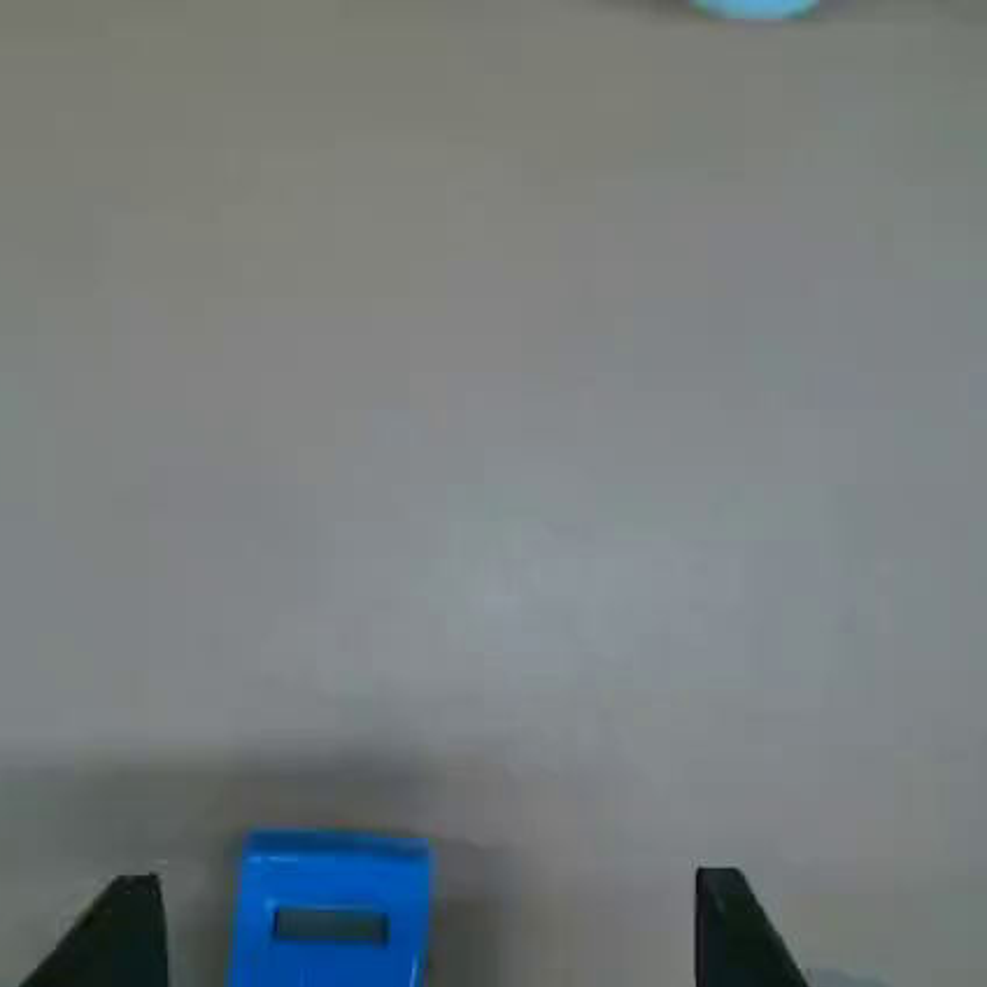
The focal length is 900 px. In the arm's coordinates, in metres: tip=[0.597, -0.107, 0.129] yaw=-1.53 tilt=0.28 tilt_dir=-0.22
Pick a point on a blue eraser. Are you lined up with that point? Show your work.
Blue eraser: pixel (331, 906)
Where the gripper would land: (433, 801)
Offset right in the image: about -0.028 m
Offset up in the image: about -0.024 m
Image right, in the arm's axes = (cos(yaw), sin(yaw)) = (cos(-1.53), sin(-1.53)) = (0.041, -0.999)
Image up, in the arm's axes = (-sin(yaw), cos(yaw)) = (0.999, 0.041)
Move = offset right * image right + offset up * image up = -0.028 * (0.041, -0.999) + (-0.024) * (0.999, 0.041) = (-0.025, 0.027) m
Target = tip + move = (0.597, -0.107) + (-0.025, 0.027) = (0.572, -0.080) m
Length of the move = sqrt((-0.025)^2 + 0.027^2) = 0.037 m
Lined up (within 0.02 m)? 0.037 >= 0.02, so no
